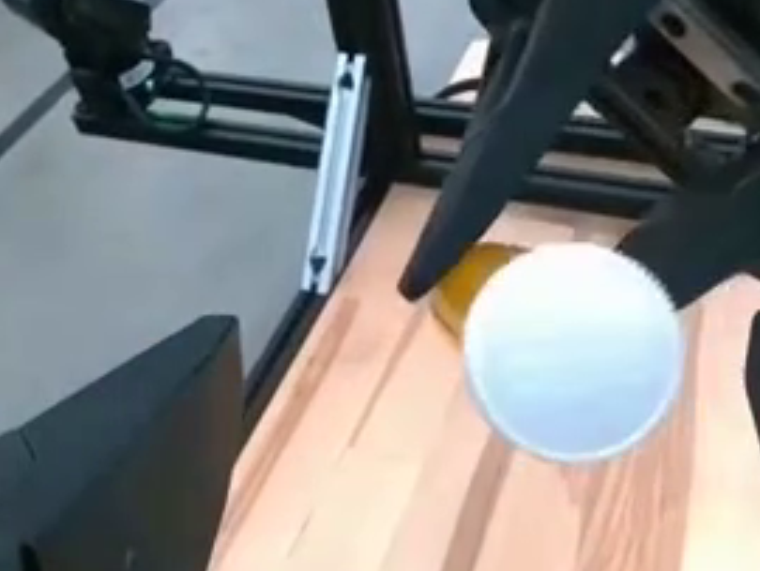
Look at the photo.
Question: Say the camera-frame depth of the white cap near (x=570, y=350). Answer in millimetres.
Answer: 112 millimetres

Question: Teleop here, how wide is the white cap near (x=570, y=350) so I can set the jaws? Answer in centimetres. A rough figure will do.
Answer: 3 centimetres

